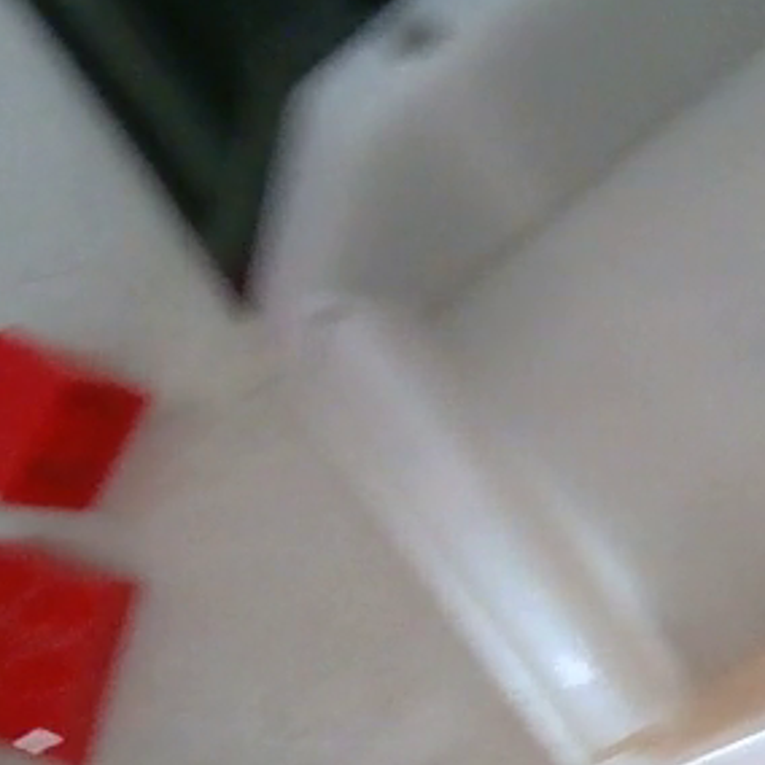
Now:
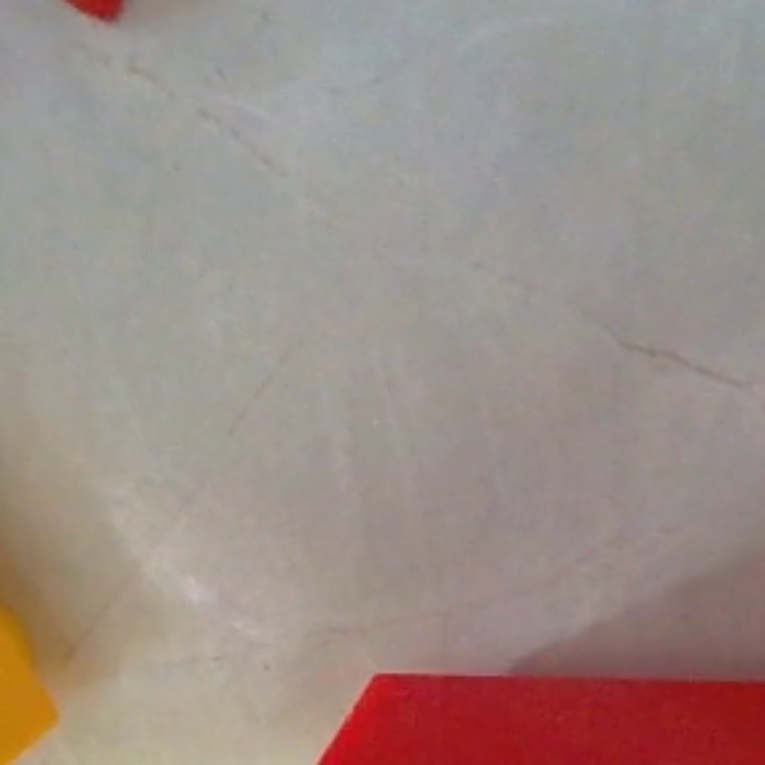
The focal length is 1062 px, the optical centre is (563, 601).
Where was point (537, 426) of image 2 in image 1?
out of view
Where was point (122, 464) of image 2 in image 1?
out of view
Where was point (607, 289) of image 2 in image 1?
out of view
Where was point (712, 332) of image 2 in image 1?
out of view
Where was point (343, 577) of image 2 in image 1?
out of view
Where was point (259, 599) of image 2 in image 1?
out of view
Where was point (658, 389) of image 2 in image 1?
out of view
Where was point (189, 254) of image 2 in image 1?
out of view
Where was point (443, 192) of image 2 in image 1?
out of view
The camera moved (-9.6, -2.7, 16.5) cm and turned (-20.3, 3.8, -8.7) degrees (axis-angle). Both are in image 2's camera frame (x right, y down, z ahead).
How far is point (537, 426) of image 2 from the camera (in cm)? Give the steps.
Same point in image 1: out of view, so can't triangulate
Depth by eye ≈ 7.7 cm
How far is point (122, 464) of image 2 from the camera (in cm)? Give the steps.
Same point in image 1: out of view, so can't triangulate
Depth by eye ≈ 8.2 cm
